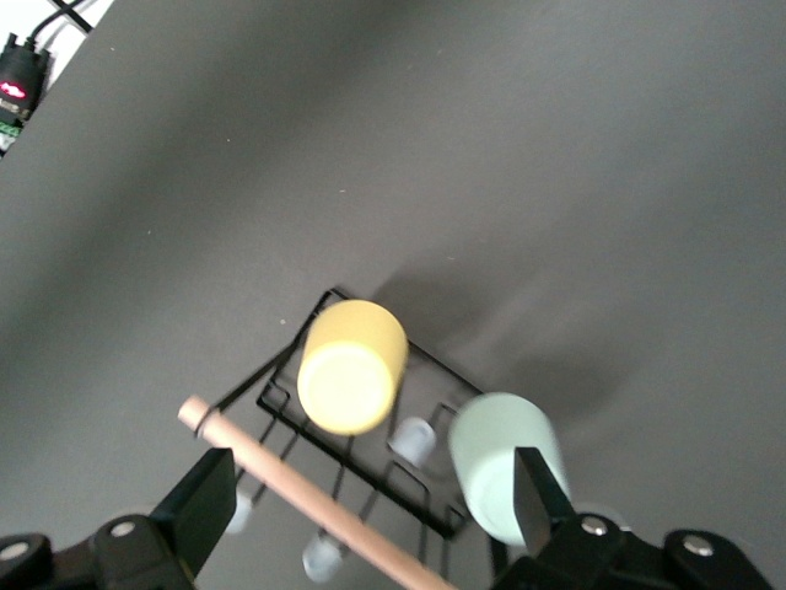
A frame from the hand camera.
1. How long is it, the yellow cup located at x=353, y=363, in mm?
89
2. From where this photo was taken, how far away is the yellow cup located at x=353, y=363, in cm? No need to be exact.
27
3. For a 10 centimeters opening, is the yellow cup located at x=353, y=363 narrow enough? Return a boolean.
True
